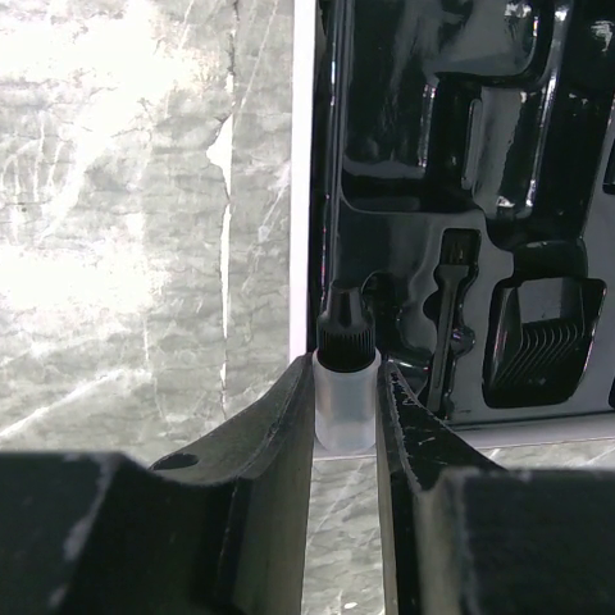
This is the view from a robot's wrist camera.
Hey, the gripper's getting a bit close to the black comb guard seen at <546, 341> — which way should it scoot sideways to line up?
(A) right
(B) left
(A) right

Pretend the robot grabs the black comb guard seen at <546, 341> and brings it to the small black brush seen at <449, 322>. Does the gripper carry it left or right in the frame?
(A) left
(B) right
(A) left

